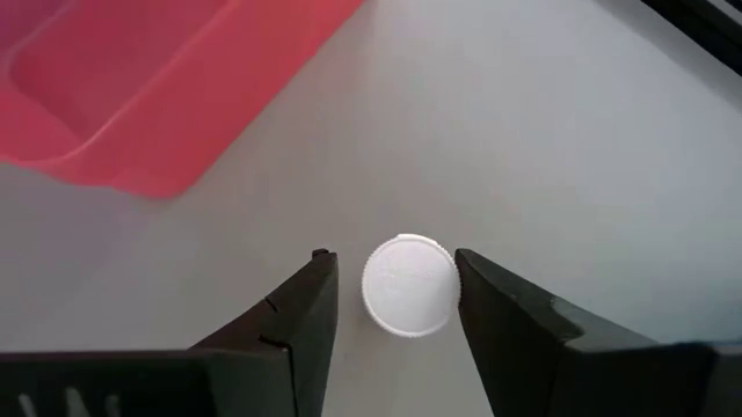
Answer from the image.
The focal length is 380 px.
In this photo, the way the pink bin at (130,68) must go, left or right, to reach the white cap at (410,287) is right.
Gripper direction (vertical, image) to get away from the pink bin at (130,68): down.
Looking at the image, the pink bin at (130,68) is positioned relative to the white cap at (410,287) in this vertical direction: up.
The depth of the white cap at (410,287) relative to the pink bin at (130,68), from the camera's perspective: closer.
